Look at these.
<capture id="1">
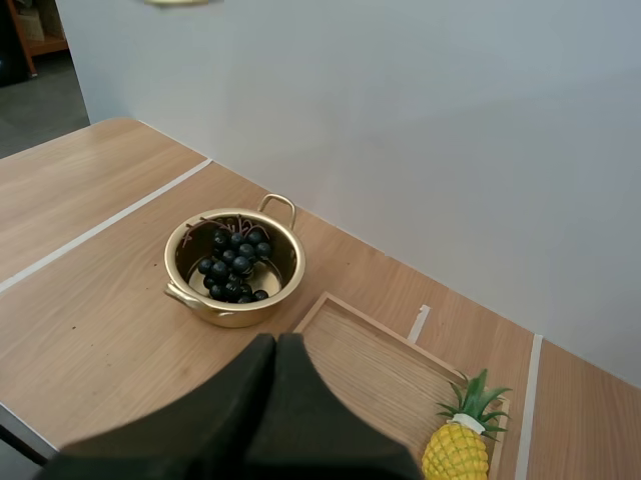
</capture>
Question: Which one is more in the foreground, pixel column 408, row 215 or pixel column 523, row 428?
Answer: pixel column 523, row 428

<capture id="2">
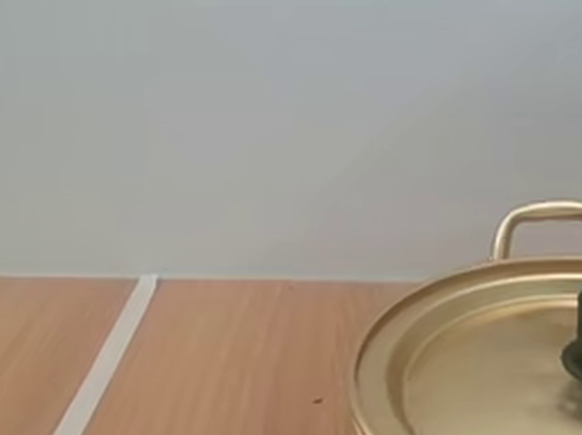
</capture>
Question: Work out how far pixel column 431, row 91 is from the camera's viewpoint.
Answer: 17.8 inches

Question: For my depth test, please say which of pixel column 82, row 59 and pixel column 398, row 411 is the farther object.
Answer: pixel column 82, row 59

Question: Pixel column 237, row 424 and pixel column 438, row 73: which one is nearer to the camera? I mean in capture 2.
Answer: pixel column 237, row 424

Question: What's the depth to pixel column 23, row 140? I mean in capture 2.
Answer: 19.4 inches

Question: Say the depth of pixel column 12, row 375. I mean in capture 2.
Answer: 17.1 inches

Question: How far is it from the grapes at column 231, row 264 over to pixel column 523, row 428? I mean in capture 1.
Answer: 16.0 inches

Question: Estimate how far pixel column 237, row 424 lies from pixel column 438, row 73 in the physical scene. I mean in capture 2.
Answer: 7.9 inches

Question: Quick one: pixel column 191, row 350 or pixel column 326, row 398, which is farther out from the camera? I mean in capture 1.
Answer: pixel column 191, row 350

